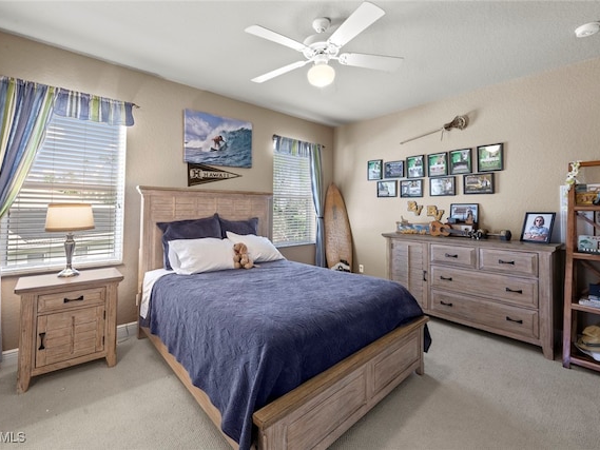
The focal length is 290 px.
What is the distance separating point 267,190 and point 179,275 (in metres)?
1.90

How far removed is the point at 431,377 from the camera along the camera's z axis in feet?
7.30

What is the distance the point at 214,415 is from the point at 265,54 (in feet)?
9.07

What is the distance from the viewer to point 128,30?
7.16 ft

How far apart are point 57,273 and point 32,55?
1.82 metres

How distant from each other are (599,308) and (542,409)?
1043 millimetres

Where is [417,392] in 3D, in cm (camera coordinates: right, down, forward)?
(81, 117, 203)

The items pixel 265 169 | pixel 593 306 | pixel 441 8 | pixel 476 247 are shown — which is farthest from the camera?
pixel 265 169

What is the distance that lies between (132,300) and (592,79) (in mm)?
4828

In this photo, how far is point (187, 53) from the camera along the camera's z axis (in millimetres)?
2516

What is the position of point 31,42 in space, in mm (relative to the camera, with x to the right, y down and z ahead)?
(-2216, -1502, 2292)

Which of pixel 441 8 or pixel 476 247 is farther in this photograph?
pixel 476 247

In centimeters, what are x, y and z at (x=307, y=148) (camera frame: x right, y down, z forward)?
(11, -119, 444)

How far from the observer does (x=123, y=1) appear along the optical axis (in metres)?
1.89

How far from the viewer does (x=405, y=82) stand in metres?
3.16

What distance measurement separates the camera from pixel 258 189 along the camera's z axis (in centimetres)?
389

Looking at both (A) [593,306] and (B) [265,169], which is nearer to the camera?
(A) [593,306]

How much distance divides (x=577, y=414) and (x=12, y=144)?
171 inches

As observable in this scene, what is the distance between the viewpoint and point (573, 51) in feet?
8.44

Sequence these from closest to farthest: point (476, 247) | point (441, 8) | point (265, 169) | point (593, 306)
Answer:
point (441, 8) → point (593, 306) → point (476, 247) → point (265, 169)

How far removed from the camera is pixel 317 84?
1.91m

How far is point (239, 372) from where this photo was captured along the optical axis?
1.32 m

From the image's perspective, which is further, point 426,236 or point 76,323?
point 426,236
